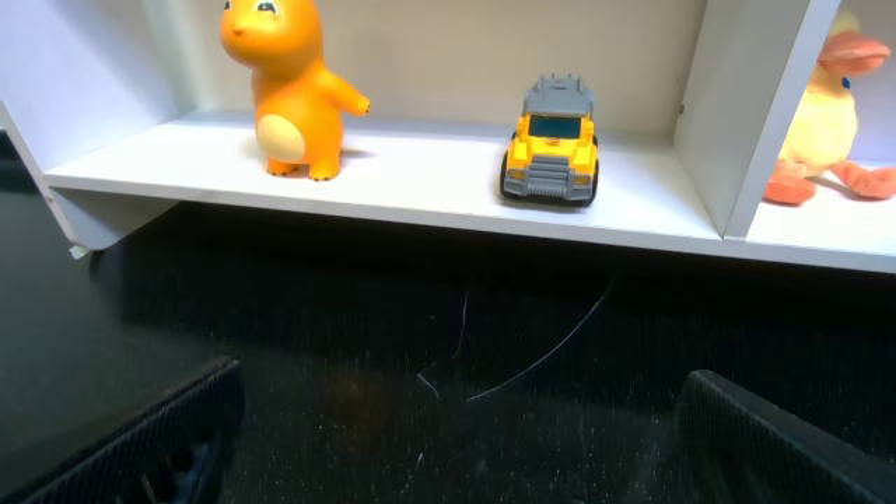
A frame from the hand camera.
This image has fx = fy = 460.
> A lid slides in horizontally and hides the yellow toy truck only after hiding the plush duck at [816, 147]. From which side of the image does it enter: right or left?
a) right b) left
a)
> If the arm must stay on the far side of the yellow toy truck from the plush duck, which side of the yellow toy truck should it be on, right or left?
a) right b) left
b)
